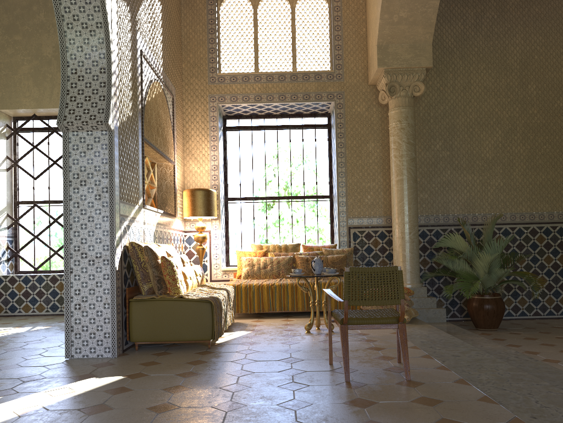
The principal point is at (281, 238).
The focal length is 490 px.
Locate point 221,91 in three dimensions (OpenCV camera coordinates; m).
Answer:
(-1.44, -3.54, 11.75)

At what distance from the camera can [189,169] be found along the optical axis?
11704 mm

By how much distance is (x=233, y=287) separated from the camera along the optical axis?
32.2ft

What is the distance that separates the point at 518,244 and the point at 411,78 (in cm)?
472

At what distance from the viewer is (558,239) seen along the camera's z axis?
11.7m

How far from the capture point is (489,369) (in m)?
5.51

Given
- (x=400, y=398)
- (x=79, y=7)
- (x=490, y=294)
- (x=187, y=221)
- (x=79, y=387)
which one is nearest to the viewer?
(x=400, y=398)

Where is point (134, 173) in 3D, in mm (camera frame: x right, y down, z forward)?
(-2323, -1028, 7718)

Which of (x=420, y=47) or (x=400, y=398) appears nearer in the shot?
(x=400, y=398)

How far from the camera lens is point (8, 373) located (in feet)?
19.3

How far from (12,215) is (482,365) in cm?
1146

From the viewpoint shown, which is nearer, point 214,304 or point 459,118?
point 214,304

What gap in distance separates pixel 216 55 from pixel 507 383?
9.80 m

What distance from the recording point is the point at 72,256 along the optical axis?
6646 millimetres

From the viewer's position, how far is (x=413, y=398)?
178 inches

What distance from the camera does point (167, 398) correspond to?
4.70 metres

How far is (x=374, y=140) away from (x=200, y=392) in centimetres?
844

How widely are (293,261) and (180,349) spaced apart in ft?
14.6

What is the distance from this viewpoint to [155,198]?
10019mm

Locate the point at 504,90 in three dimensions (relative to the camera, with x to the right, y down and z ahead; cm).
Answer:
(539, -357, 1175)

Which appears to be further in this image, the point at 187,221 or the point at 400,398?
the point at 187,221

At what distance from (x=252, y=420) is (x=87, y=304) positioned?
3.59 metres

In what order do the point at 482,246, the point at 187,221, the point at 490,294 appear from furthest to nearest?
the point at 187,221
the point at 482,246
the point at 490,294
